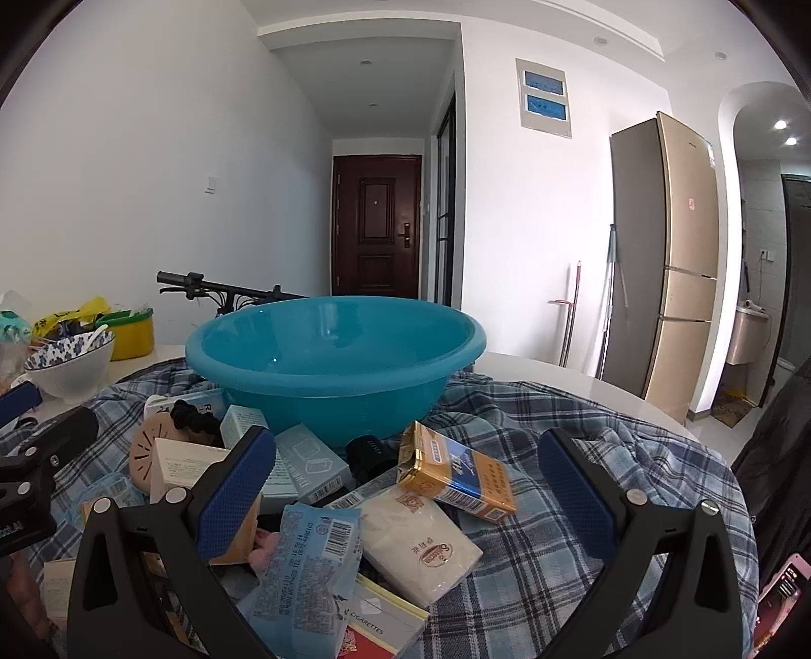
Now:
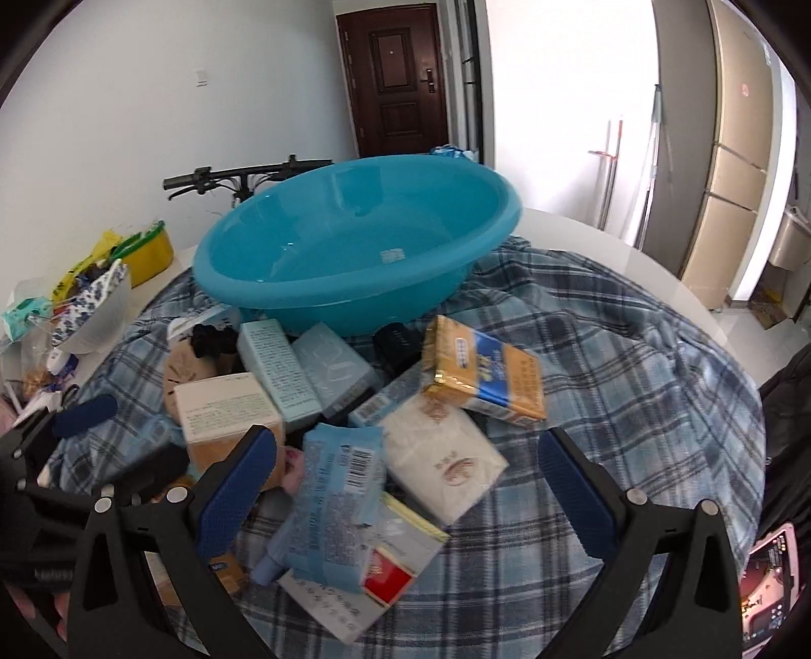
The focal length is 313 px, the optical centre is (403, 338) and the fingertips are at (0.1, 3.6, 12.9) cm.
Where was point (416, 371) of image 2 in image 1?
[390, 472]
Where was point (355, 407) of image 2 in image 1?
[329, 501]
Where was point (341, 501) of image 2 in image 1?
[318, 566]
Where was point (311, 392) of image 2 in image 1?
[289, 478]
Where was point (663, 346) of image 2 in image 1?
[623, 442]
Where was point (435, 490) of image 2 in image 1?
[413, 571]
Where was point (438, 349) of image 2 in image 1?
[415, 445]
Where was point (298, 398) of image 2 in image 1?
[276, 479]
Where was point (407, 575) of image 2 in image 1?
[386, 651]
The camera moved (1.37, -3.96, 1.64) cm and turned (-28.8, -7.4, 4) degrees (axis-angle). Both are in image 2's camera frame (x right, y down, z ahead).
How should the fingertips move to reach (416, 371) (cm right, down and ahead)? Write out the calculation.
In image 1: (390, 472)
Lens distortion: too large to triangulate
Estimated depth ≈ 22.8 cm
Right of the camera = (x - centre x) × depth / focal length = (416 - 403) × 22.8 / 313 = 0.9 cm
Down from the camera = (y - centre y) × depth / focal length = (371 - 338) × 22.8 / 313 = 2.4 cm
From the fingertips = (right, down, depth) - fingertips = (0.9, 2.4, 22.8) - (0.1, 3.6, 12.9) = (0.8, -1.2, 9.9) cm
Between the fingers? no
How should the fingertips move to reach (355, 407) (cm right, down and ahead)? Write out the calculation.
In image 1: (329, 501)
Lens distortion: too large to triangulate
Estimated depth ≈ 21.4 cm
Right of the camera = (x - centre x) × depth / focal length = (355 - 403) × 21.4 / 313 = -3.3 cm
Down from the camera = (y - centre y) × depth / focal length = (407 - 338) × 21.4 / 313 = 4.7 cm
From the fingertips = (right, down, depth) - fingertips = (-3.3, 4.7, 21.4) - (0.1, 3.6, 12.9) = (-3.4, 1.1, 8.5) cm
Between the fingers? no
